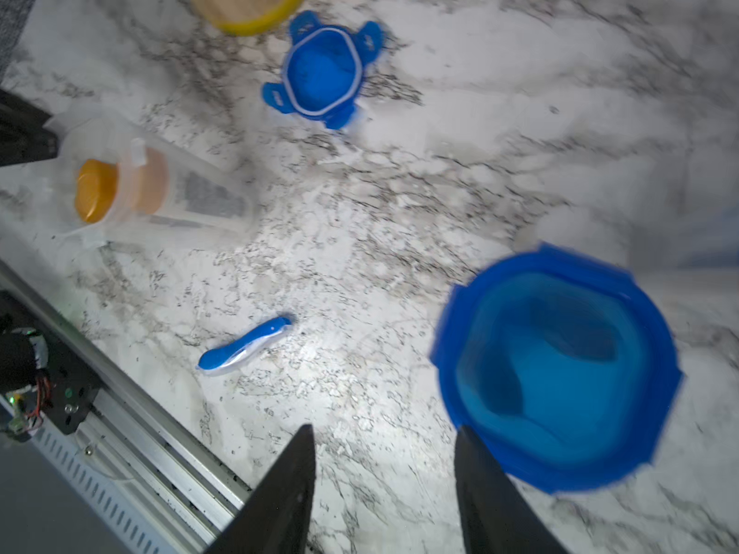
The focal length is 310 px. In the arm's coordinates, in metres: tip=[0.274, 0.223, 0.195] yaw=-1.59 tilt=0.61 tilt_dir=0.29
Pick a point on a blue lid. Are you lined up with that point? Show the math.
Blue lid: at (330, 54)
Spot straight below the gripper: (430, 355)
Offset right in the picture ≈ -0.096 m
Offset up in the picture ≈ 0.275 m
Picture right, in the arm's axes = (cos(yaw), sin(yaw)) = (cos(-1.59), sin(-1.59)) = (-0.019, -1.000)
Picture up, in the arm's axes = (-sin(yaw), cos(yaw)) = (1.000, -0.019)
Move = offset right × picture right + offset up × picture up = -0.096 × (-0.019, -1.000) + 0.275 × (1.000, -0.019) = (0.277, 0.091) m
Target = tip + move = (0.274, 0.223) + (0.277, 0.091) = (0.551, 0.314) m
Distance to move = √(0.277² + 0.091²) = 0.292 m
Lined up (within 0.02 m)? 0.292 ≥ 0.02, so no
